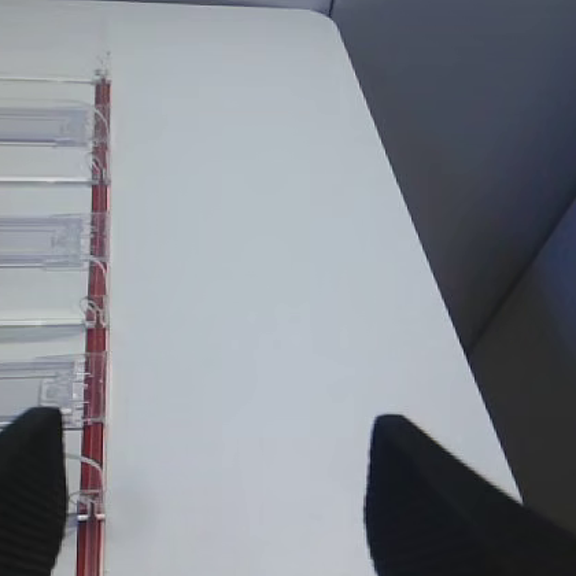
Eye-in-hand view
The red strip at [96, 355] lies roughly 0.23 meters from the fingertips.
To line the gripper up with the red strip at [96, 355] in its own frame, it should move 0.06 meters to the left and 0.08 meters down.
